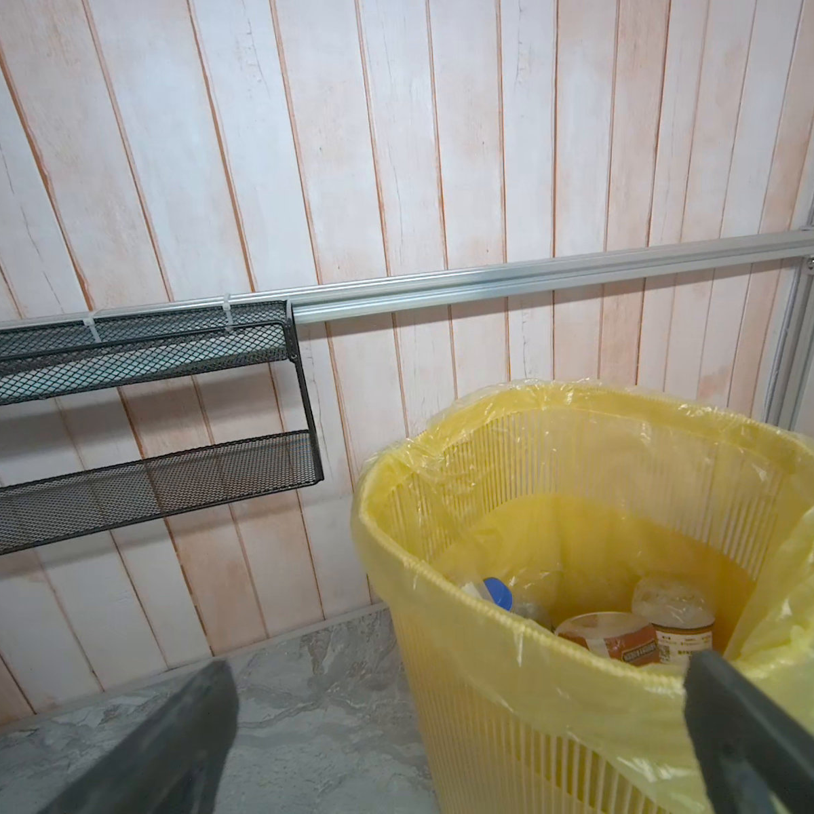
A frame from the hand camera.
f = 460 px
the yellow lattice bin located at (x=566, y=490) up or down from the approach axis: down
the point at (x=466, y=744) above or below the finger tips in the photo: below
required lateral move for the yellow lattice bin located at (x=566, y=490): right
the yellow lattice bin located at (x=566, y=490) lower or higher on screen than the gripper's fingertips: higher
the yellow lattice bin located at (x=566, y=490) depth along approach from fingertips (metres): 0.283
